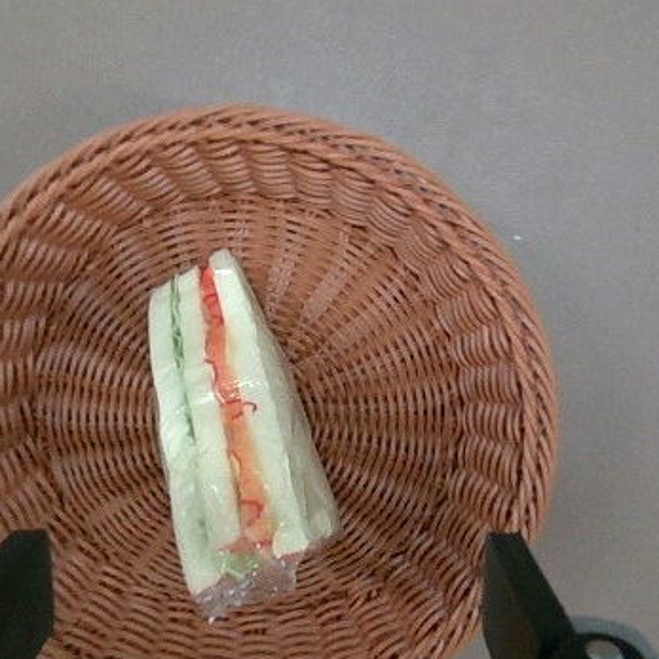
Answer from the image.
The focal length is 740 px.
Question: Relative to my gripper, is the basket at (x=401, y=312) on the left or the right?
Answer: My answer: right.

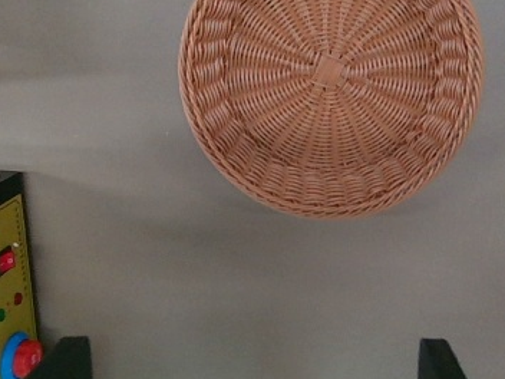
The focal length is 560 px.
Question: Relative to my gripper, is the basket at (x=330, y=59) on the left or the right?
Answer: My answer: right.

